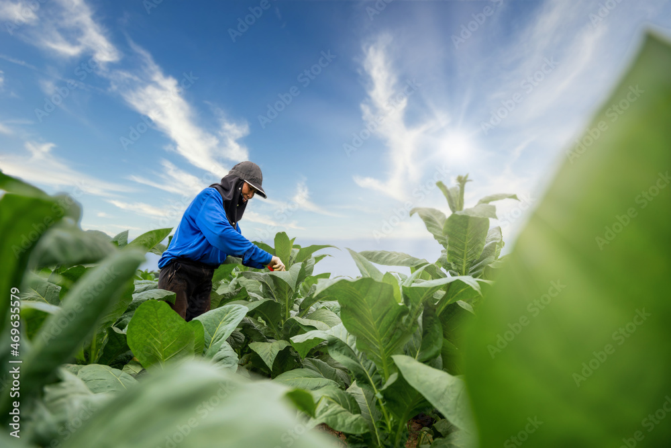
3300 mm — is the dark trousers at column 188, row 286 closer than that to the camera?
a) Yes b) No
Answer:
a) Yes
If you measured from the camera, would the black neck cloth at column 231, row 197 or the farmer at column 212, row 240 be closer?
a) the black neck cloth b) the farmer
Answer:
b) the farmer
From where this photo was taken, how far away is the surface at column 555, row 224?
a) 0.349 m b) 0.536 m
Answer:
b) 0.536 m
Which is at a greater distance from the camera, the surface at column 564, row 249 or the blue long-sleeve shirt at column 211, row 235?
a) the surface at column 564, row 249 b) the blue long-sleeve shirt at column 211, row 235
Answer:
b) the blue long-sleeve shirt at column 211, row 235
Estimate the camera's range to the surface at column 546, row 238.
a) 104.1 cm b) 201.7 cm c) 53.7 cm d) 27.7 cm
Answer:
c) 53.7 cm
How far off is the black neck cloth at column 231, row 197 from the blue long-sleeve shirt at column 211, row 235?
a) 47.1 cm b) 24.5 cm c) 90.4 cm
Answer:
a) 47.1 cm
